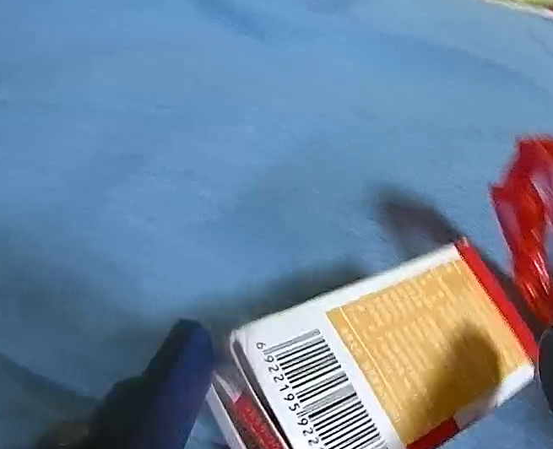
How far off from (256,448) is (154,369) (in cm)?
2.9

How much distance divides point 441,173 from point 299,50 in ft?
0.42

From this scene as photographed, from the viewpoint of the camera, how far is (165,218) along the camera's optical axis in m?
0.20

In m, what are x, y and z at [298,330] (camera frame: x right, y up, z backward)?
(0.004, -0.023, -0.109)

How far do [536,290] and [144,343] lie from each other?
0.13 metres

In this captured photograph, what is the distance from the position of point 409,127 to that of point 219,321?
158 mm

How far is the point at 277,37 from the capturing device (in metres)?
0.32

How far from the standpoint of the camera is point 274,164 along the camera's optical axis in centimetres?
23.3

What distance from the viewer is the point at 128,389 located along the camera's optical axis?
9.1 cm

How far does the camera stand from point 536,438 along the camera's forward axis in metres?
0.15

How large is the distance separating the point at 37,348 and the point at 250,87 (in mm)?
179

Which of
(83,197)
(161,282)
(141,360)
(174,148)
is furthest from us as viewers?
(174,148)

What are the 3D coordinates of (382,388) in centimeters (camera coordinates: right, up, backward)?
(2.2, -3.6, -10.6)

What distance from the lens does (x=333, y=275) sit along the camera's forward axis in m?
0.19

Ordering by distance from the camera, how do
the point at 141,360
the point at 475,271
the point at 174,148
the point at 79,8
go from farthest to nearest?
the point at 79,8, the point at 174,148, the point at 141,360, the point at 475,271

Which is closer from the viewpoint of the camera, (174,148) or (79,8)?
(174,148)

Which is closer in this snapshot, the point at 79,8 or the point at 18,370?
the point at 18,370

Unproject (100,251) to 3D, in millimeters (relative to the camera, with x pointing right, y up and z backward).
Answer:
(-65, -11, -183)

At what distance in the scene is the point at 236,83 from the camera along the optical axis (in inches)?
10.86

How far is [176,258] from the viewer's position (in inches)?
7.37

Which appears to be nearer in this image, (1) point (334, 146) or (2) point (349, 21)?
(1) point (334, 146)

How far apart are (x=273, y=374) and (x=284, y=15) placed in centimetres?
29.4

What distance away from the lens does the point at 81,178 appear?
207mm
